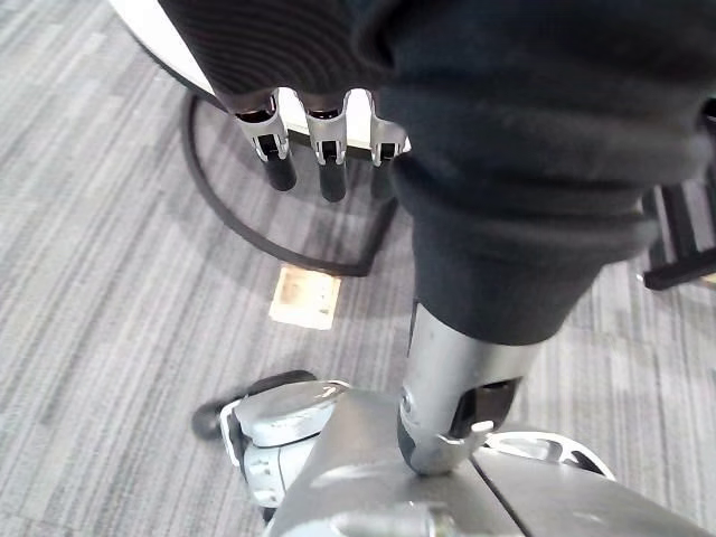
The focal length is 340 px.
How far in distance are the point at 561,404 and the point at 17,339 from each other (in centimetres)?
92.6

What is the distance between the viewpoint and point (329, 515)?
10.8 cm

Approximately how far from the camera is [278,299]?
0.614 m

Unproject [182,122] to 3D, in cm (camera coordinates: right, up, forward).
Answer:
(-38.8, 32.7, 71.1)

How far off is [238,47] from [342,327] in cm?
55.4

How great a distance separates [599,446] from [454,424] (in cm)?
68.4

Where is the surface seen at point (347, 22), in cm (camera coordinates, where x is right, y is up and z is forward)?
(-0.4, 4.9, 6.5)

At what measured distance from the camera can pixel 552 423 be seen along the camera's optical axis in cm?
59.9

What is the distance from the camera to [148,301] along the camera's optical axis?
1.931 feet

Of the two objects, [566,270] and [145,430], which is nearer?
[566,270]

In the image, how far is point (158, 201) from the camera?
2.138 feet

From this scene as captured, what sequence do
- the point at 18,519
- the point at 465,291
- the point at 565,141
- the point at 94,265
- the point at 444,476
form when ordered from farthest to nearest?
the point at 94,265 > the point at 18,519 > the point at 444,476 > the point at 465,291 > the point at 565,141

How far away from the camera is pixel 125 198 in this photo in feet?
2.124

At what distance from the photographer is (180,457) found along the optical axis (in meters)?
0.519

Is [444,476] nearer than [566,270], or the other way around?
[566,270]

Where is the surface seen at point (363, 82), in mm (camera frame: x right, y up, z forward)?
(-1, 50, 86)

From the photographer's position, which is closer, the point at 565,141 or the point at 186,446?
the point at 565,141

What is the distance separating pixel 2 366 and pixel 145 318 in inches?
8.47

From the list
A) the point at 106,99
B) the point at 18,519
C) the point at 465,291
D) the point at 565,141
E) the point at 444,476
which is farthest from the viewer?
the point at 106,99

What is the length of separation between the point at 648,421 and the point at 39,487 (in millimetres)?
1009

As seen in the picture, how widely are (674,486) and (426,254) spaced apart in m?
0.836

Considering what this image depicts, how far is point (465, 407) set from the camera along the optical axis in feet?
0.290

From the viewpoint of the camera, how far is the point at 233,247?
25.16 inches
